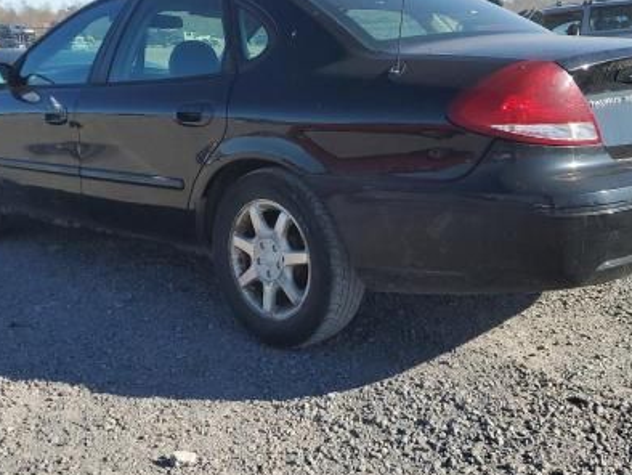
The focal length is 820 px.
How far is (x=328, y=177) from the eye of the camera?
3.06 metres

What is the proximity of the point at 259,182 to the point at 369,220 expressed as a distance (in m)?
0.57

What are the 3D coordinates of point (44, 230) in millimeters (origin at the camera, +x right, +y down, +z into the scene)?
(-1865, -51, 5629)

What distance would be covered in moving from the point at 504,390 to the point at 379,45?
1360mm

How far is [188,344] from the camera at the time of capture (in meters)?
3.50

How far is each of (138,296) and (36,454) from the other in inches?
59.3

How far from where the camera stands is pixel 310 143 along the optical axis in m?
3.11

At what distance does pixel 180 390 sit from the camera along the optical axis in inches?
121

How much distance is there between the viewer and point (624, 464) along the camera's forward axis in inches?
96.0

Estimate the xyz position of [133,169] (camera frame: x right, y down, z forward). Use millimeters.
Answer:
(-877, -329, 3939)

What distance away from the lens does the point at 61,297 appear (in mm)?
4142

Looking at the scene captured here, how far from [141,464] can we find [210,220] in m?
1.33

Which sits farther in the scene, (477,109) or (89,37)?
(89,37)

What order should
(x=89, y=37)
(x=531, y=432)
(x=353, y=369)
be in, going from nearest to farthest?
(x=531, y=432), (x=353, y=369), (x=89, y=37)

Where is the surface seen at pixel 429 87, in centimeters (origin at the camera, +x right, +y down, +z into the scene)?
(39, -52, 284)

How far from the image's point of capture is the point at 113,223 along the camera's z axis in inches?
165

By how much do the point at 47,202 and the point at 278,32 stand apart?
197cm

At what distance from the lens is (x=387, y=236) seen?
2.94 metres

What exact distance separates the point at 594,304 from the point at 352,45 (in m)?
1.63

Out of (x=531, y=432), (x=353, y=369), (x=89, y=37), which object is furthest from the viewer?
(x=89, y=37)

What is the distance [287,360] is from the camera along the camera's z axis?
331 cm

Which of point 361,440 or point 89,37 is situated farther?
point 89,37
